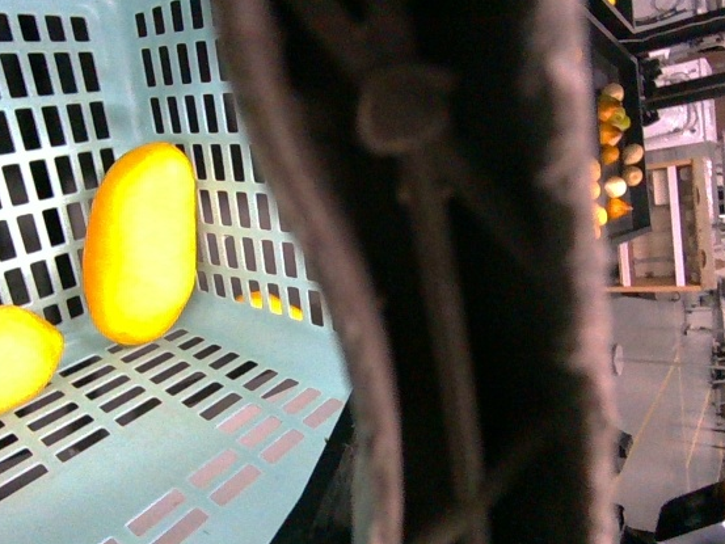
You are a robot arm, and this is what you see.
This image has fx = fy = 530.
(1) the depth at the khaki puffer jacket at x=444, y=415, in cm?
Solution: Not in frame
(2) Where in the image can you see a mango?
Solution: x=138, y=243
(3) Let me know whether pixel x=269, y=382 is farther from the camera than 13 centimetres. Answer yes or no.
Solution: Yes
